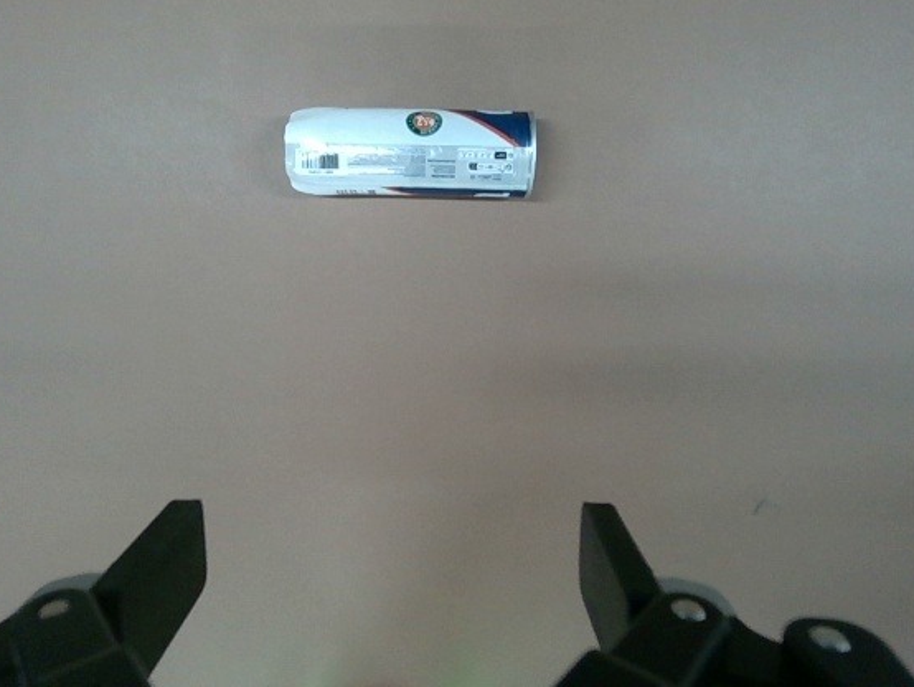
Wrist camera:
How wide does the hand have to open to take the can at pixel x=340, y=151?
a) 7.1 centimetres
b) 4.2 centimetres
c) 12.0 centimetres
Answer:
a
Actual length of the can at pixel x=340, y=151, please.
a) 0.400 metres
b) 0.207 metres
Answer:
b
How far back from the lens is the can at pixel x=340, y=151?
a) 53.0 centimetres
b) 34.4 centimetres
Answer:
a
